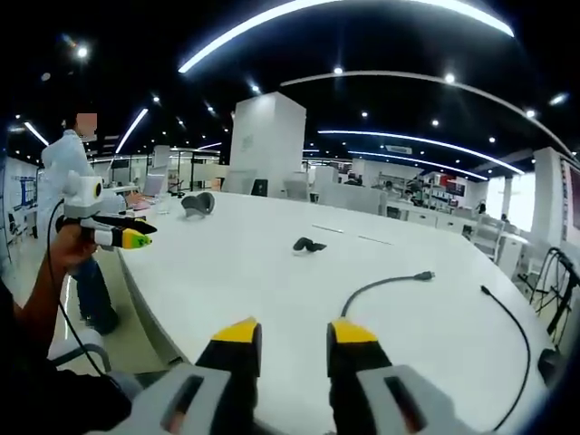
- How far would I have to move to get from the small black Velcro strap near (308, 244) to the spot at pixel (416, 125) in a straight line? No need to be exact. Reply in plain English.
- A straight line from the small black Velcro strap near (308, 244) to the spot at pixel (416, 125) would be 499 cm long.
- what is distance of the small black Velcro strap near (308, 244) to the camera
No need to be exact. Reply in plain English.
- In this image, the depth of the small black Velcro strap near (308, 244) is roughly 43 cm.
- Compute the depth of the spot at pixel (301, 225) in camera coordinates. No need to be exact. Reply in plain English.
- The camera is separated from the spot at pixel (301, 225) by 69 cm.
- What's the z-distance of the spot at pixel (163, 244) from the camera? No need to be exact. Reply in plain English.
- The estimated depth of the spot at pixel (163, 244) from the camera is 40 cm.
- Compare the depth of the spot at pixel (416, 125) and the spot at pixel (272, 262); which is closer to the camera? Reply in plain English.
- Of the spot at pixel (416, 125) and the spot at pixel (272, 262), nearest the camera position is the spot at pixel (272, 262).
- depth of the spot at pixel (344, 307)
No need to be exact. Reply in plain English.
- The camera is separated from the spot at pixel (344, 307) by 24 cm.
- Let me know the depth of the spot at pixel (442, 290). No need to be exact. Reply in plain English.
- The spot at pixel (442, 290) sits 27 cm from the camera.
